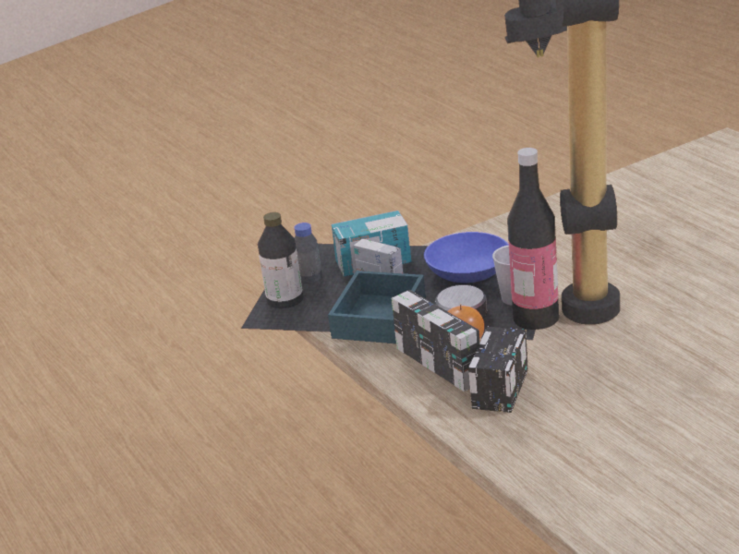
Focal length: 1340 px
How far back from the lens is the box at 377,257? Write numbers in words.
eight feet
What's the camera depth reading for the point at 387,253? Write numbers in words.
eight feet
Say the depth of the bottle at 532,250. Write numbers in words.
seven feet
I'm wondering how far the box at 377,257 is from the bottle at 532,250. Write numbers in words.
one foot
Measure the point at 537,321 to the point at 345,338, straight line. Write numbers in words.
one foot
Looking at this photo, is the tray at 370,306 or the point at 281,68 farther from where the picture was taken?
the point at 281,68
